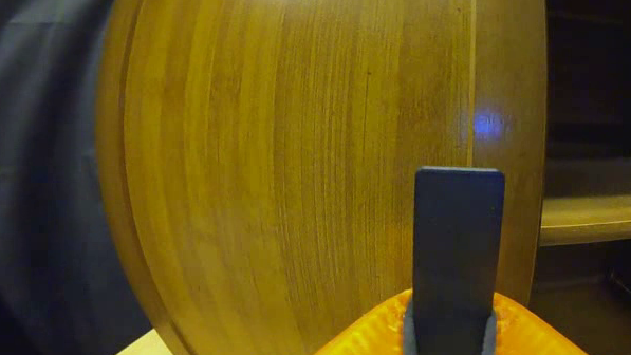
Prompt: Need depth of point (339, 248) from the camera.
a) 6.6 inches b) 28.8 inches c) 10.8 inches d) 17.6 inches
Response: a

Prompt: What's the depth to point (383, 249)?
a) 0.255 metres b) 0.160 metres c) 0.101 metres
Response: b

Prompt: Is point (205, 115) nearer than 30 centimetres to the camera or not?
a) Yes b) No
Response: a

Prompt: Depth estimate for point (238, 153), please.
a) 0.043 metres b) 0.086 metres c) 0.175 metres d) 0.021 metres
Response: c

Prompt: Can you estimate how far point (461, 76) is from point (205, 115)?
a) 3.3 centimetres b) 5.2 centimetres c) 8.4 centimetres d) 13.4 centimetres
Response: d

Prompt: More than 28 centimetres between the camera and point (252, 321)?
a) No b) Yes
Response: a

